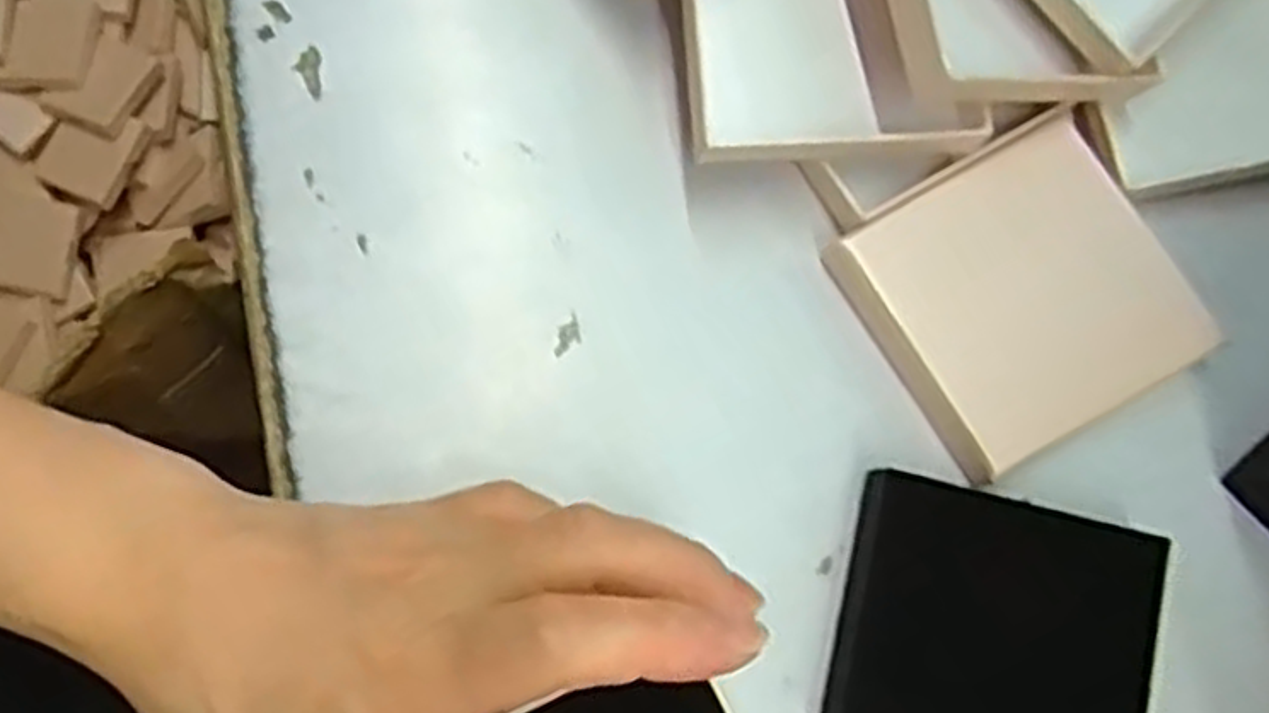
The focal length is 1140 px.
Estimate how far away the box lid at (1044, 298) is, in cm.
30.5
